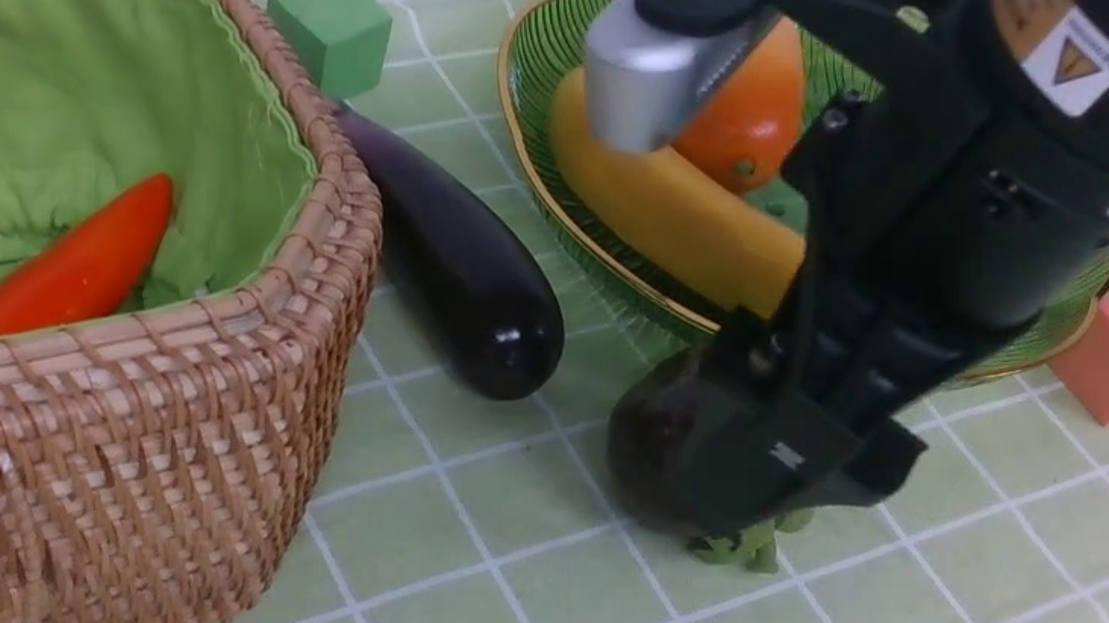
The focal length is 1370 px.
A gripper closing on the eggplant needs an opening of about 3.7 cm.
